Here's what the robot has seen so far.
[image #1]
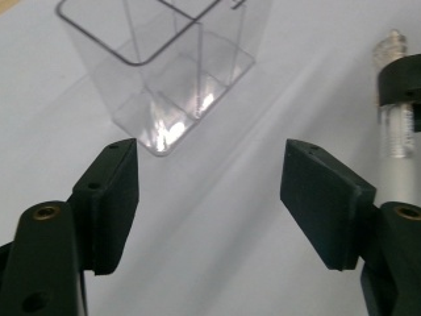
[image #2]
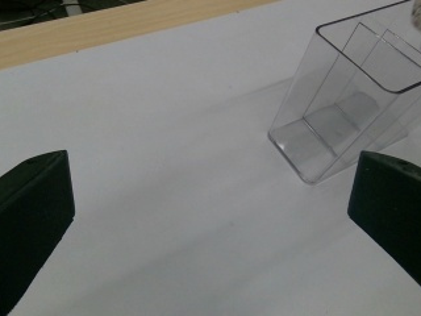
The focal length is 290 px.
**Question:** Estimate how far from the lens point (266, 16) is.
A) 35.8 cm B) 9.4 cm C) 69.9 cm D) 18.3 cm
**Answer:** A) 35.8 cm

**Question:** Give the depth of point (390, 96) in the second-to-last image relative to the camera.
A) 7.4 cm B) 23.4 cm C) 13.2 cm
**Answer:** C) 13.2 cm

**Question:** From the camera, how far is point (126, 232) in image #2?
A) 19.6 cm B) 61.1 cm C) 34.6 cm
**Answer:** A) 19.6 cm

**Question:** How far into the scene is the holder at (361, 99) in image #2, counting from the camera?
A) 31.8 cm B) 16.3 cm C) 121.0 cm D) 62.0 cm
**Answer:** B) 16.3 cm

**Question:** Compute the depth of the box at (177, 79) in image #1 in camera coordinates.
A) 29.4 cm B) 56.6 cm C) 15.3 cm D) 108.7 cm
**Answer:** C) 15.3 cm

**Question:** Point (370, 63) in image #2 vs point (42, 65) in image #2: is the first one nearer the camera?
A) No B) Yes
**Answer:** B) Yes

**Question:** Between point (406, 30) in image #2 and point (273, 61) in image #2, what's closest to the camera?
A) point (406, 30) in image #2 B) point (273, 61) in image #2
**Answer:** A) point (406, 30) in image #2

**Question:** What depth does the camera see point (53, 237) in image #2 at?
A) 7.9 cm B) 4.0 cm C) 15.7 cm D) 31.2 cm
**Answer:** A) 7.9 cm

